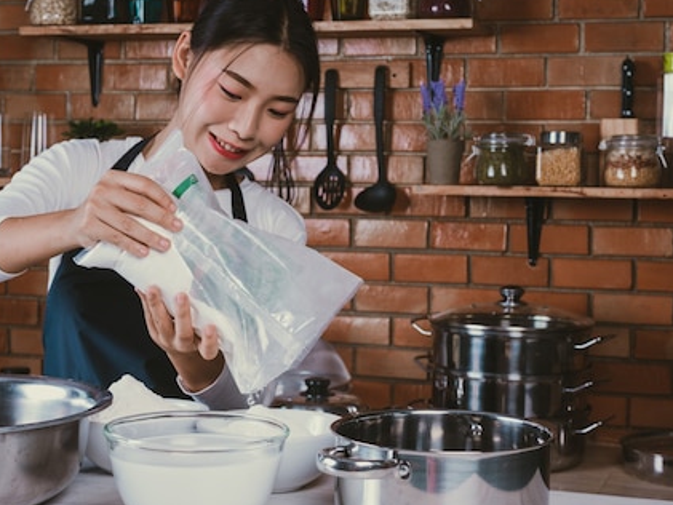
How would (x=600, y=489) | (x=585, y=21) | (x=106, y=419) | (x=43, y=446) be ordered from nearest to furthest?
1. (x=43, y=446)
2. (x=106, y=419)
3. (x=600, y=489)
4. (x=585, y=21)

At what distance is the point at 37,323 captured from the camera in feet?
10.2

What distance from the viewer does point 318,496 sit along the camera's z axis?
1.25m

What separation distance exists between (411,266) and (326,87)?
1.62 feet

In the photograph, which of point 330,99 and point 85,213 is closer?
point 85,213

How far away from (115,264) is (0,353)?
6.92 feet

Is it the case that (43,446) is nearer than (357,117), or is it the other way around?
(43,446)

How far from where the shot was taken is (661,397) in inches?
104

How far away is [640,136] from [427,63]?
0.57 metres

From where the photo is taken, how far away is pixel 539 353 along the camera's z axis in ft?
7.38

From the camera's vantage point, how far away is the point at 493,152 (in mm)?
2537

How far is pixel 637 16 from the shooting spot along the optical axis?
2.60 m

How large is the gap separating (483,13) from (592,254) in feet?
2.09

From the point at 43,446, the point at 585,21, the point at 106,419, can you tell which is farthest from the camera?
the point at 585,21

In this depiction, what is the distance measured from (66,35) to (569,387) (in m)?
1.54

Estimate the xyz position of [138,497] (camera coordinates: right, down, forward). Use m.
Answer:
(-0.19, 0.23, 1.06)

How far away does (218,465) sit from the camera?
1.06 meters

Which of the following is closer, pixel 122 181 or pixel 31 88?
pixel 122 181

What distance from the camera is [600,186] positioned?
2.63 meters

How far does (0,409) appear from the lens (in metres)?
1.31

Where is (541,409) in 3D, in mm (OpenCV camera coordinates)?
(415, 319, 2270)

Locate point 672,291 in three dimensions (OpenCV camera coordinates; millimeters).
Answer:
(786, 92, 2610)

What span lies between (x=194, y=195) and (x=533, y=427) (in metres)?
0.43
